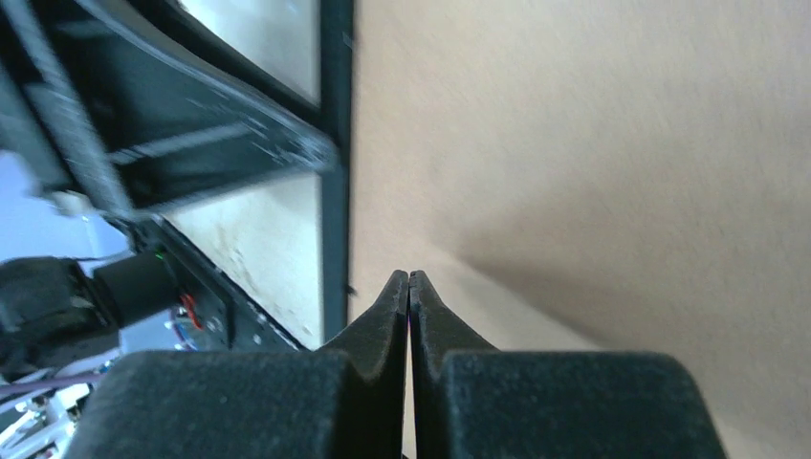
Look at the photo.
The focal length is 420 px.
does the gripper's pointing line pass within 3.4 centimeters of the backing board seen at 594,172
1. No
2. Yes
1
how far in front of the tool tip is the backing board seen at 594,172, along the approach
0.8 centimeters
